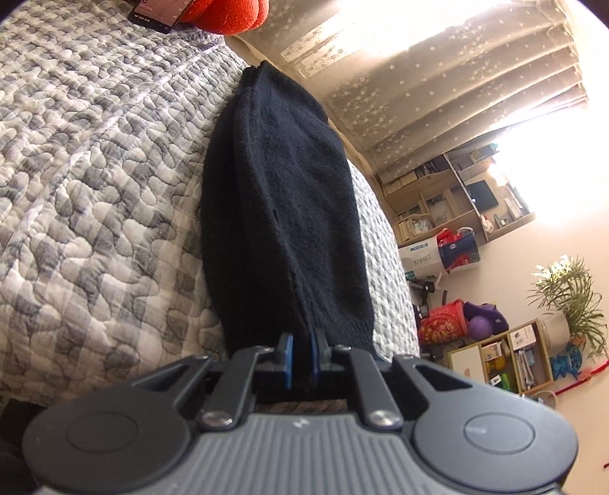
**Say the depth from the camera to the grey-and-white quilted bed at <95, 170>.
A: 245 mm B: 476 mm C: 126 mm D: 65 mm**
C: 126 mm

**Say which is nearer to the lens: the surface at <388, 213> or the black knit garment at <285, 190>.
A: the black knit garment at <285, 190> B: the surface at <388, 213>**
A: the black knit garment at <285, 190>

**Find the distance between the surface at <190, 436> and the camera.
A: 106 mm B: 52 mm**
B: 52 mm

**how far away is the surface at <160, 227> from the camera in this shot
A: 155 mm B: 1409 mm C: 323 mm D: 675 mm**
A: 155 mm

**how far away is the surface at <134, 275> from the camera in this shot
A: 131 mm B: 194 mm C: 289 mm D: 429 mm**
A: 131 mm

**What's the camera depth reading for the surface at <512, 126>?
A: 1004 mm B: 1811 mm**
B: 1811 mm

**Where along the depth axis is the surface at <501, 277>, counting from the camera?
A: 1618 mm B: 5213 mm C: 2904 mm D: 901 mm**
A: 1618 mm

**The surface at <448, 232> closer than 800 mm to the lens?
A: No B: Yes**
A: No

